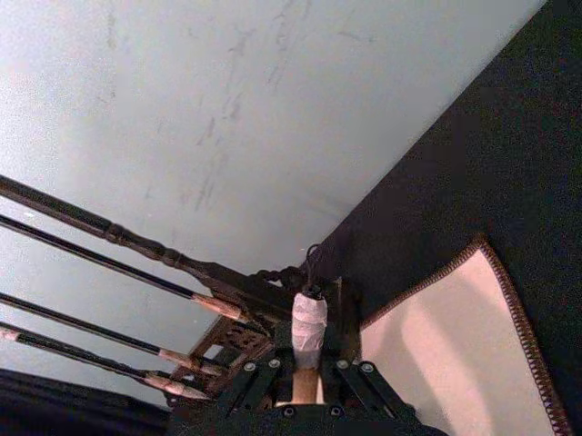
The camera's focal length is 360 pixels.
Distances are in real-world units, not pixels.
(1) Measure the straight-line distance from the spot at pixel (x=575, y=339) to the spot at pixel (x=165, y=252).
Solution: 23.1 centimeters
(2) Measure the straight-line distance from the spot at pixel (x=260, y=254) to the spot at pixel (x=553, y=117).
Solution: 36.7 centimeters
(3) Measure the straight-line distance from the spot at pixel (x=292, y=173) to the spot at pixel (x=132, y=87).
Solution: 17.9 centimeters
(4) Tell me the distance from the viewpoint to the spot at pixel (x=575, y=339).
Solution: 15.0 centimeters
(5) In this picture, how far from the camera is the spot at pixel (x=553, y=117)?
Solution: 20.6 centimeters
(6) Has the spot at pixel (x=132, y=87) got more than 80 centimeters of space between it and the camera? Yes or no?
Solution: No
